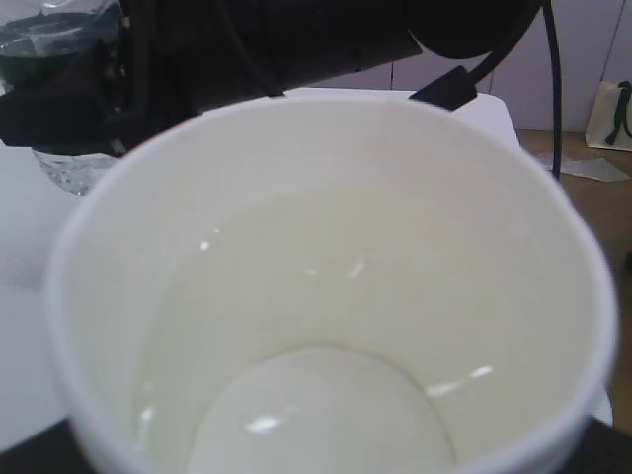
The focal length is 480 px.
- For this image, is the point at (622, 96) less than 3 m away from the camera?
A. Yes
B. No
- A
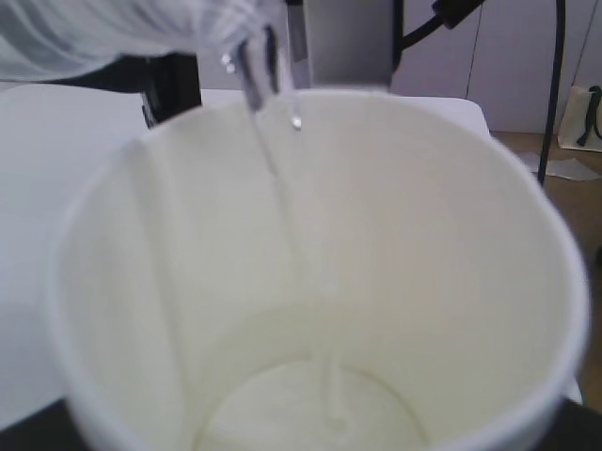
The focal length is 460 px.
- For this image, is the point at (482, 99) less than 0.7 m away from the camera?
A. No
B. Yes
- A
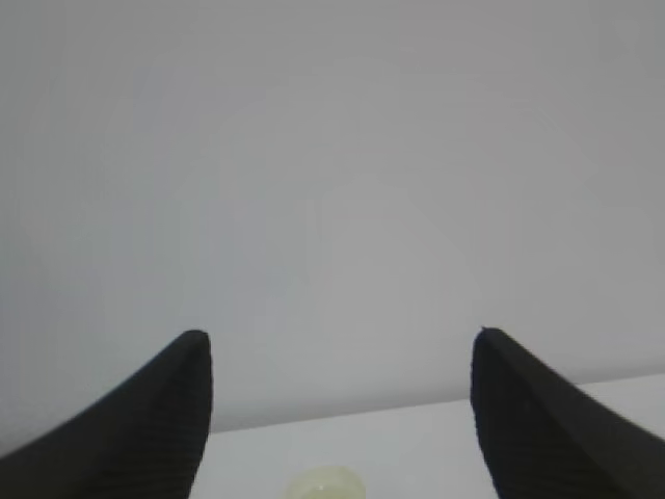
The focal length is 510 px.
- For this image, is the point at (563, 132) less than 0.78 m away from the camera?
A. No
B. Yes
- B
